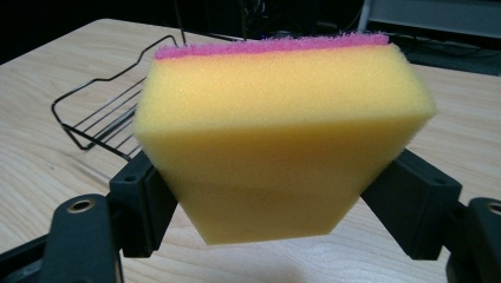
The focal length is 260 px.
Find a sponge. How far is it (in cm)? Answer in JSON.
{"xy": [277, 120], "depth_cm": 5.1}
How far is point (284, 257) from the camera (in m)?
0.198
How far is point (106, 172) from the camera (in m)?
0.272
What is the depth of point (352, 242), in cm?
20.1
